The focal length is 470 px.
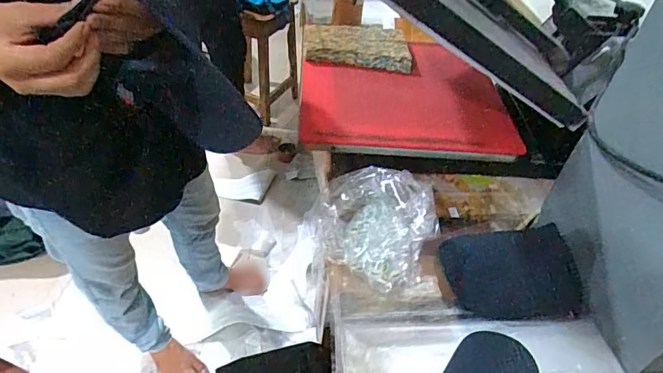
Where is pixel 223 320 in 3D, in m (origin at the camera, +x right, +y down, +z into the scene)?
(-0.321, 0.398, 1.384)

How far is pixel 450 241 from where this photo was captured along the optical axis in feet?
2.424

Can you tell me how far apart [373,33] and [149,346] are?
971 millimetres

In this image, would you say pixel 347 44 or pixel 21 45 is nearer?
pixel 21 45

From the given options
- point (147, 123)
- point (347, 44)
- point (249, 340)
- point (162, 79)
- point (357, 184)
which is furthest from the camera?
point (249, 340)

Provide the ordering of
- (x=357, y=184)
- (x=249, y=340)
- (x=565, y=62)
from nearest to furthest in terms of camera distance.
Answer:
1. (x=357, y=184)
2. (x=565, y=62)
3. (x=249, y=340)

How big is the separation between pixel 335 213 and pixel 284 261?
2.876 ft

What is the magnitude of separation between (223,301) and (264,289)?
0.138 metres

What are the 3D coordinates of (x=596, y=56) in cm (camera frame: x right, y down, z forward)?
(44.5, -21.9, 78.5)

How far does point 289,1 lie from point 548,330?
1.522m

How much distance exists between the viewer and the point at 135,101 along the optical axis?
64.0cm

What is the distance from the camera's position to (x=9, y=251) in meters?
1.454

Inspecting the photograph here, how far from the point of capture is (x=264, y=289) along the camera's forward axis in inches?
59.48

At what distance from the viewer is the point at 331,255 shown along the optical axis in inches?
26.38

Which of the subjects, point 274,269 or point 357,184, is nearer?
point 357,184

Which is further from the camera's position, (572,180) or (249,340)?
(249,340)

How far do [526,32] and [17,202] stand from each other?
2.866 ft

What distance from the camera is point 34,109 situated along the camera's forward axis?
0.639 m

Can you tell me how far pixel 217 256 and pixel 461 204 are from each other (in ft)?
2.575

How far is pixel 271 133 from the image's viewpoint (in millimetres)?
2024

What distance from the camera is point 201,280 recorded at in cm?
138.5

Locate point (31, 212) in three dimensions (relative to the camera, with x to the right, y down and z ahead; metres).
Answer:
(-0.485, 0.043, 0.758)

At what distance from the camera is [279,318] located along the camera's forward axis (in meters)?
1.385
